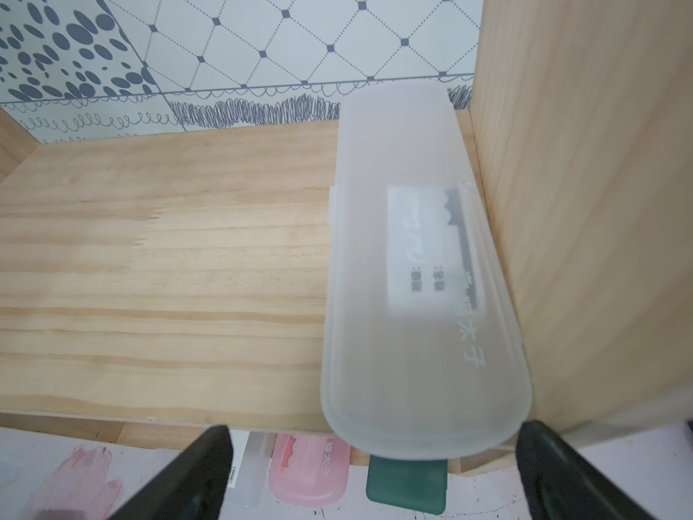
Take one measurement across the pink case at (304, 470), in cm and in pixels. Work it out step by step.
Physical span ≈ 7.6 cm
Endpoints: (269, 468), (348, 474)
Apparent span = √((348 − 269)² + (474 − 468)²) = 79 px
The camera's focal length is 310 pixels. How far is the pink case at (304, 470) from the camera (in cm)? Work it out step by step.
Distance from the camera = focal length × physical span ÷ apparent span = 310 × 7.6 ÷ 79 = 29.8 cm
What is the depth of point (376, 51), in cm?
28.1
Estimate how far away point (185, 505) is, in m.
0.078
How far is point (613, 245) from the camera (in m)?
0.062
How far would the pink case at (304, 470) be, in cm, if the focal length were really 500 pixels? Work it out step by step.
Distance from the camera = focal length × physical span ÷ apparent span = 500 × 7.6 ÷ 79 = 48.1 cm
